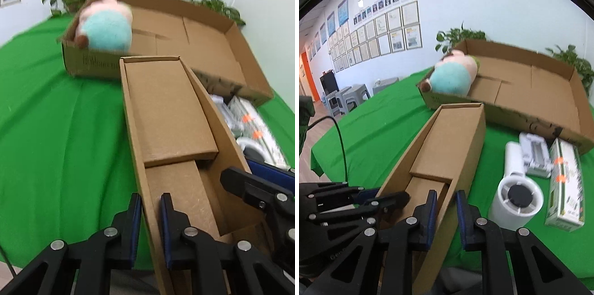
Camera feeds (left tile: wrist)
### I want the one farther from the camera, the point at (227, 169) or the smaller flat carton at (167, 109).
The smaller flat carton at (167, 109)

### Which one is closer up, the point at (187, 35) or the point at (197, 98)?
The point at (197, 98)

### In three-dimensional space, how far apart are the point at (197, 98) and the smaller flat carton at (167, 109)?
Approx. 40 millimeters

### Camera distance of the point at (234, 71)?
Approx. 392 millimeters

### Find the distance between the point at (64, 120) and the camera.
Approx. 210 millimeters

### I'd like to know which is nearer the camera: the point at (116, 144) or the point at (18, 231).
The point at (18, 231)

